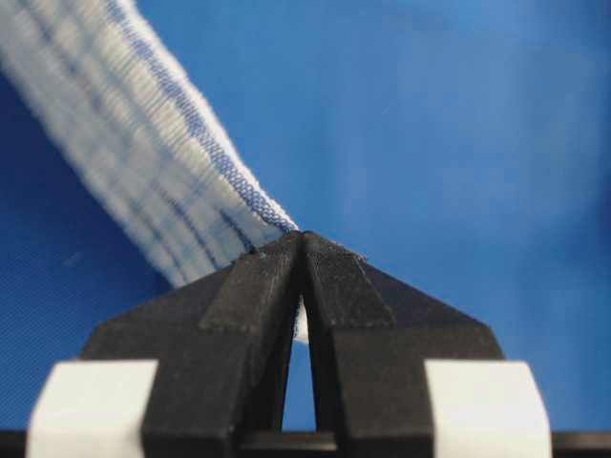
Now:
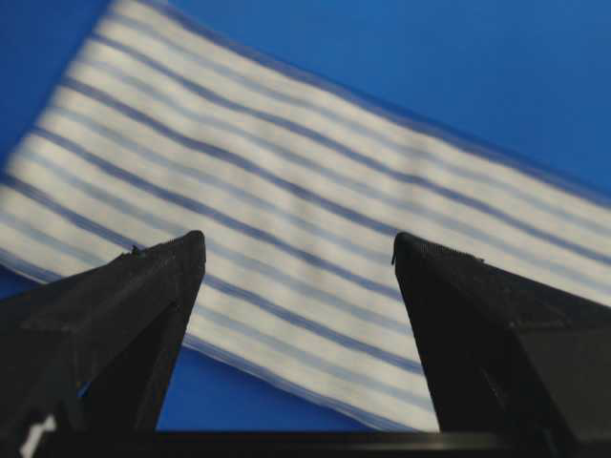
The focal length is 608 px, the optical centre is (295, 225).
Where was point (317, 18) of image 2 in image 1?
out of view
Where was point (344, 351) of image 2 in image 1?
out of view
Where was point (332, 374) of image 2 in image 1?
out of view
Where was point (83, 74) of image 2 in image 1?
out of view
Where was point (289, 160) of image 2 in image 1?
out of view
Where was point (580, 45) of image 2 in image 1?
out of view
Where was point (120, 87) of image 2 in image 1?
out of view
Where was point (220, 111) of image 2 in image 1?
out of view
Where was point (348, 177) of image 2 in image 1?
out of view
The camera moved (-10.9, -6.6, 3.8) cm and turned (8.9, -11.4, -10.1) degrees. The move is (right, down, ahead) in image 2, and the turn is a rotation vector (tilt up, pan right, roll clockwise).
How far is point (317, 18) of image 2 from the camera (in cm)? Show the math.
In image 1: out of view, so can't triangulate
Depth ≈ 32.3 cm
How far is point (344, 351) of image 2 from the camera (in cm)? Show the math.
In image 1: out of view, so can't triangulate
Depth ≈ 26.7 cm
